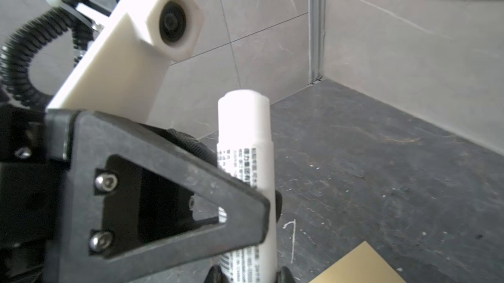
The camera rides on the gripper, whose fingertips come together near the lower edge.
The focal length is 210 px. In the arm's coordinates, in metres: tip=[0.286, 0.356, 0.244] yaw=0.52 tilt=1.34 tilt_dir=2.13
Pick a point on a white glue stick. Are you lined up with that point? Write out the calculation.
White glue stick: at (245, 146)
Going straight down, the gripper lands at: (249, 276)
Gap right in the image ≈ 0.007 m
Gap up in the image ≈ 0.026 m
Image right, in the arm's axes = (cos(yaw), sin(yaw)) = (cos(0.52), sin(0.52)) = (0.868, 0.497)
Image up, in the arm's axes = (-sin(yaw), cos(yaw)) = (-0.497, 0.868)
Move = gap right × image right + gap up × image up = 0.007 × (0.868, 0.497) + 0.026 × (-0.497, 0.868) = (-0.007, 0.026) m
New position = tip + move = (0.286, 0.356) + (-0.007, 0.026) = (0.279, 0.382) m
Length of the move = √((-0.007)² + 0.026²) = 0.027 m
Lined up (within 0.02 m)? 0.027 ≥ 0.02, so no
